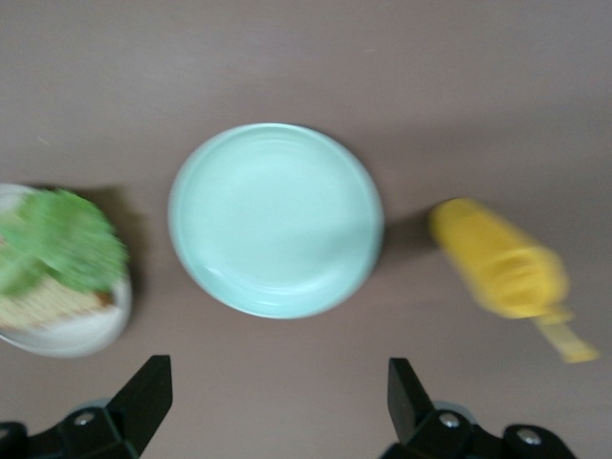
end effector lateral offset to the yellow squeeze bottle @ x=502, y=272: 13 cm right
the yellow squeeze bottle @ x=502, y=272 along-axis offset from the gripper tips: 7 cm
gripper-frame vertical shift to the lettuce @ x=63, y=239: 3 cm up
the lettuce @ x=63, y=239 left-right relation to gripper: Left
